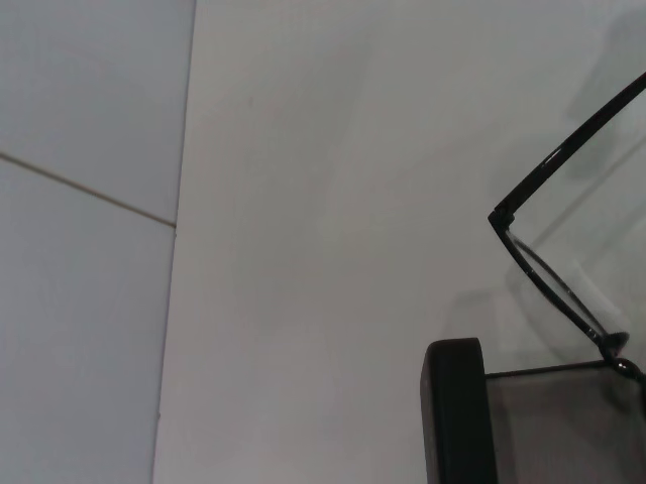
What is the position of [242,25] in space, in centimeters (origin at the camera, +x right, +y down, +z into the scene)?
(-6.1, -18.1, 51.0)

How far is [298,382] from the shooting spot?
1.161 ft

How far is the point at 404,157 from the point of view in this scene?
0.35 meters

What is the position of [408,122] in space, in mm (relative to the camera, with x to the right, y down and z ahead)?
(54, -71, 358)

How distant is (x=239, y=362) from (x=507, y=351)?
7.01 inches

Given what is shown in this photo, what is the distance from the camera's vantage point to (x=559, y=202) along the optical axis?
28.2 centimetres

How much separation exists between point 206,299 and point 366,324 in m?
0.14

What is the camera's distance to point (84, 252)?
396 millimetres

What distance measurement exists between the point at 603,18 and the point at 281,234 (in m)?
0.22

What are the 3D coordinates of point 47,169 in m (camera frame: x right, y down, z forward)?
(-0.170, -0.048, 0.393)

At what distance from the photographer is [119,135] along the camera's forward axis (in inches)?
17.40

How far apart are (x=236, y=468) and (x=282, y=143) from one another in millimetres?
215

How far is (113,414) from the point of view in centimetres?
38.3

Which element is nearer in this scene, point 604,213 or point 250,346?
point 604,213

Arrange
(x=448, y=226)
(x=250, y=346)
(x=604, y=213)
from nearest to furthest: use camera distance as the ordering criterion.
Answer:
(x=604, y=213) < (x=448, y=226) < (x=250, y=346)

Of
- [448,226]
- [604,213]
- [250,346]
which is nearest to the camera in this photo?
[604,213]

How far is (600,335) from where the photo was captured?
25.3 cm

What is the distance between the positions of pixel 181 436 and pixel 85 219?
6.11 inches

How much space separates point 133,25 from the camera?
47.9cm

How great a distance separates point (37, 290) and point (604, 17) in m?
0.34

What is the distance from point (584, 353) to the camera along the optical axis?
0.26 metres

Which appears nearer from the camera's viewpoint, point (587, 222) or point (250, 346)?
point (587, 222)

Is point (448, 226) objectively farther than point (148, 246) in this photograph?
No
